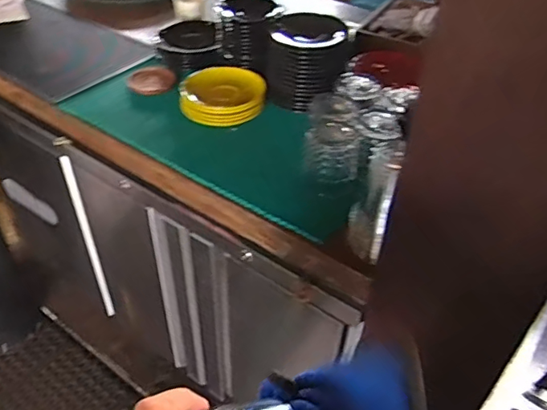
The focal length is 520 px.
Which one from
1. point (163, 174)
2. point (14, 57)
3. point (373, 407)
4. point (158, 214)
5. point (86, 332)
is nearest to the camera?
point (373, 407)

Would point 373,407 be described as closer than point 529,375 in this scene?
Yes

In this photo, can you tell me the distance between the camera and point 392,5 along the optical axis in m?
1.293

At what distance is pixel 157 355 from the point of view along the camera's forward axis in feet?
5.359

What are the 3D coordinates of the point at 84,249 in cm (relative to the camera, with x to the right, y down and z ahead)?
(-52.8, 12.6, 142.9)

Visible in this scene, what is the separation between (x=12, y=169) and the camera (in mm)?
1473

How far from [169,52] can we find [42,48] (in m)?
0.424

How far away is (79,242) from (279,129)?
2.611 ft

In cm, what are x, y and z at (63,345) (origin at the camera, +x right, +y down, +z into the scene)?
(-72.0, 48.0, 173.8)

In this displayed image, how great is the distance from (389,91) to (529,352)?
1.590 ft

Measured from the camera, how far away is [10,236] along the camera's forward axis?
1911mm

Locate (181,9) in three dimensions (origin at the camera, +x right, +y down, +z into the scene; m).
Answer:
(-0.212, -0.450, 1.201)

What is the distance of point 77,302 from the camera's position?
1665mm

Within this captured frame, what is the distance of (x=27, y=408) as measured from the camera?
156.6 centimetres

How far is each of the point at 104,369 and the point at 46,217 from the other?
55.4cm

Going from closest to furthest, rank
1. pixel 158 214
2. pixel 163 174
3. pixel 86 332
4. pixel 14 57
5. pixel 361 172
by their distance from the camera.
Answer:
1. pixel 361 172
2. pixel 163 174
3. pixel 158 214
4. pixel 14 57
5. pixel 86 332

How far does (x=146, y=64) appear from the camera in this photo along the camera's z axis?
3.596ft

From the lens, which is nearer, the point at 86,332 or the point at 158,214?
the point at 158,214

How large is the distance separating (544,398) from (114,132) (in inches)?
32.94

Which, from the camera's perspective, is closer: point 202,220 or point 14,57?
point 202,220

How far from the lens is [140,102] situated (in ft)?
3.331

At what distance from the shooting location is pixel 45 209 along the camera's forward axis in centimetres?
147.5

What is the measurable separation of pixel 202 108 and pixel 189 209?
0.185 meters
